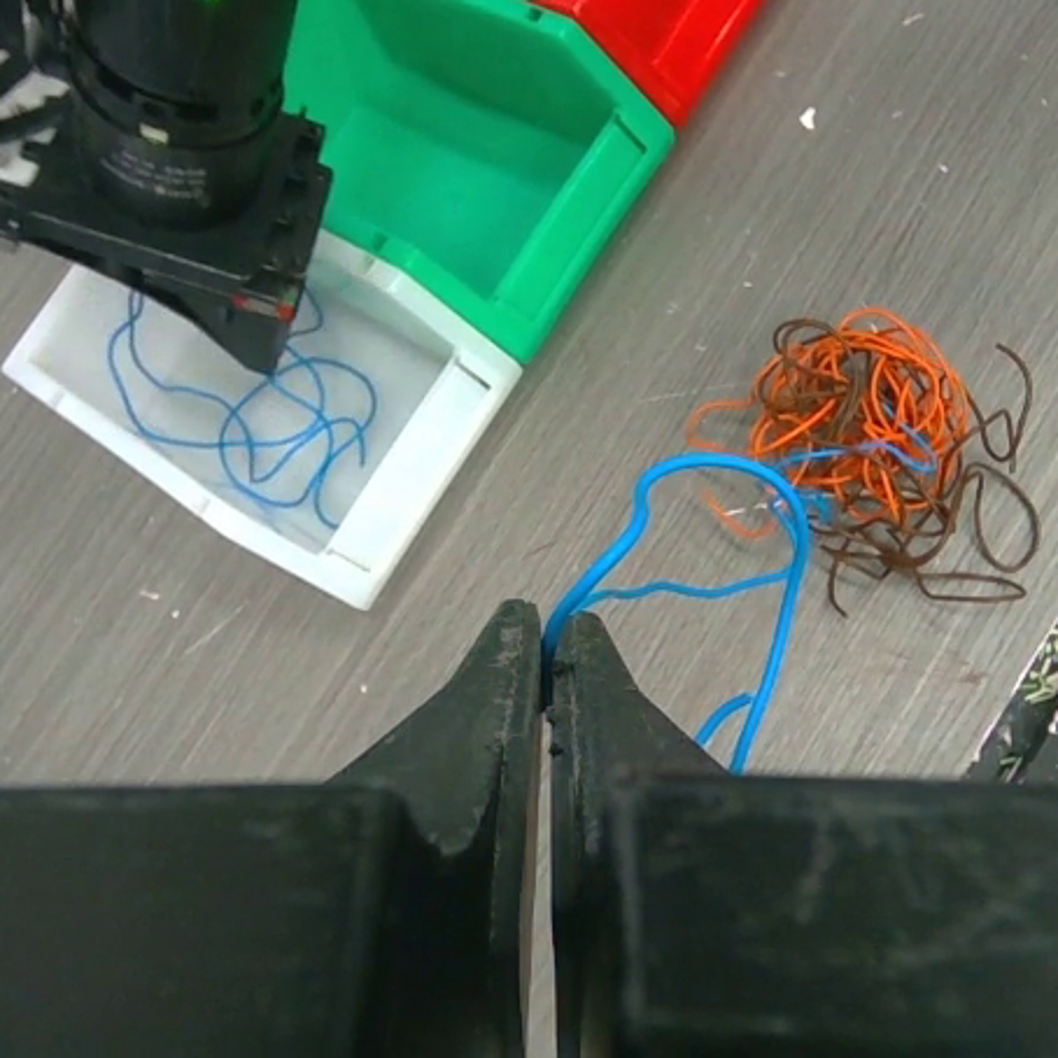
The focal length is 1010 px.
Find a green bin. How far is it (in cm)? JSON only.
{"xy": [497, 143], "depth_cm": 47.9}
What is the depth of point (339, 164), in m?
0.500
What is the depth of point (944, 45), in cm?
43.8
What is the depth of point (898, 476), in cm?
36.8
